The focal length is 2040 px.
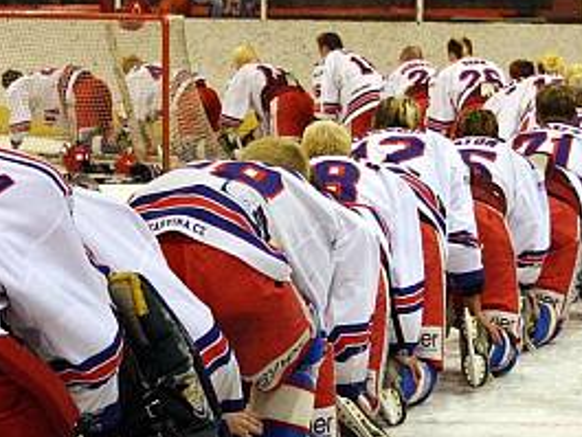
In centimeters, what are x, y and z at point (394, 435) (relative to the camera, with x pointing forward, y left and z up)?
(519, -26, -55)

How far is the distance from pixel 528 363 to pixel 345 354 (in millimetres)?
1971

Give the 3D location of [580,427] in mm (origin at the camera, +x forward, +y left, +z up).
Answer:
(5370, -758, -546)

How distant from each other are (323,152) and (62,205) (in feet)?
7.75

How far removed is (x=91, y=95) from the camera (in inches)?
489

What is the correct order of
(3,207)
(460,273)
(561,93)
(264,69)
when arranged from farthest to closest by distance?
(264,69)
(561,93)
(460,273)
(3,207)

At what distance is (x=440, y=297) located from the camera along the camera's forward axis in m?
5.65

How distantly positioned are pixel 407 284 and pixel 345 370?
718 mm

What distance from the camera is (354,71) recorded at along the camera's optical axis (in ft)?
42.8

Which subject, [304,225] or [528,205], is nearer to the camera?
[304,225]

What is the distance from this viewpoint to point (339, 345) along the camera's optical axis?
4.55m

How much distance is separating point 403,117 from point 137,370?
10.3ft

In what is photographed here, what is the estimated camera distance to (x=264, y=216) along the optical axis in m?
4.09

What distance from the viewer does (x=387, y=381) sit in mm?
5439

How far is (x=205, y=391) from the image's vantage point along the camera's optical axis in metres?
3.27

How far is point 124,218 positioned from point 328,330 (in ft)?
3.91

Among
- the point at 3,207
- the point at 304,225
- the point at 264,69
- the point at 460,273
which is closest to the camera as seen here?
the point at 3,207

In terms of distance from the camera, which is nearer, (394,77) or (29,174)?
(29,174)

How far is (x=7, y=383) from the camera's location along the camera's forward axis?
2746 millimetres

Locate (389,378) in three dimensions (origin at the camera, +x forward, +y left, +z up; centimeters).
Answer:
(545, -26, -43)

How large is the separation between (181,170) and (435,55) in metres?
12.0

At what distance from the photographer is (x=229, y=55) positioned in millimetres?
16894

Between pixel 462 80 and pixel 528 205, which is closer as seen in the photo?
pixel 528 205
